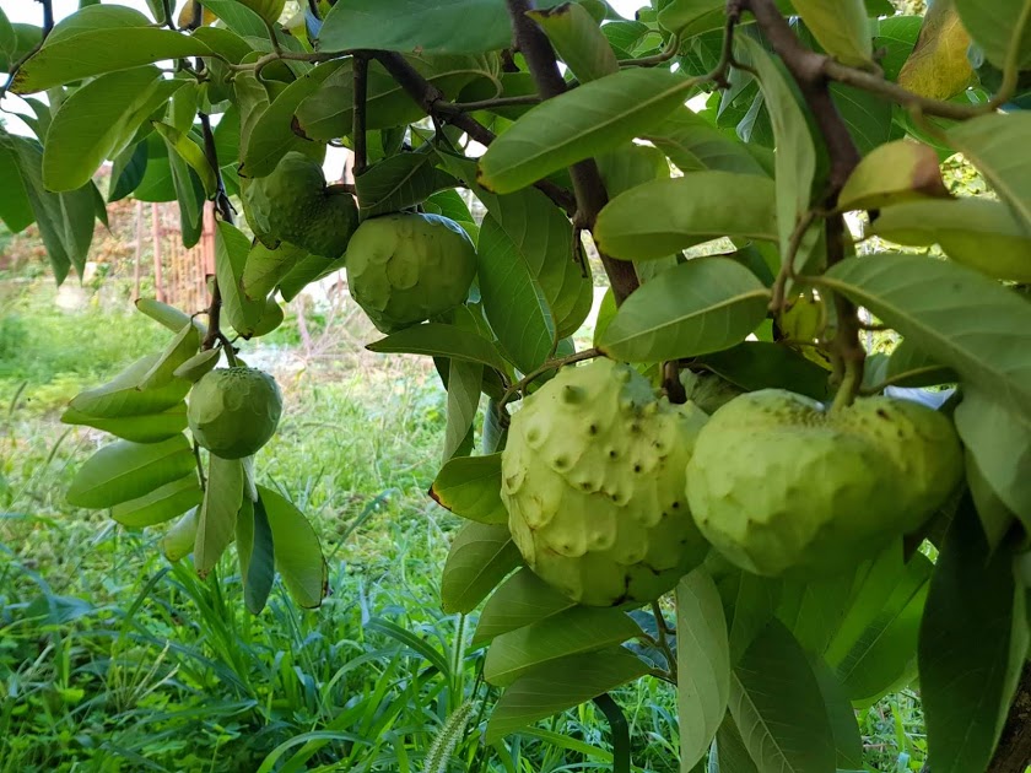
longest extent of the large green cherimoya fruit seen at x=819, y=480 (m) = 0.12
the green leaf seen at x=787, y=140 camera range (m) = 0.52
